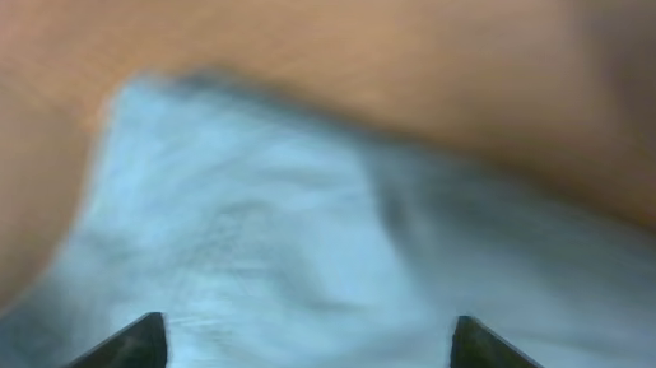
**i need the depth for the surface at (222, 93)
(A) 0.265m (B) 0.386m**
(A) 0.265m

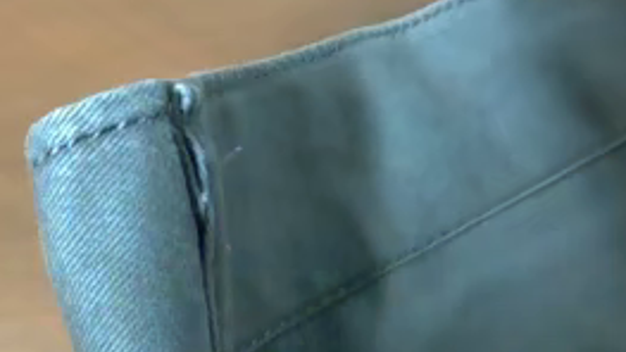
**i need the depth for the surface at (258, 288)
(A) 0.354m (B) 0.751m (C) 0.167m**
(C) 0.167m

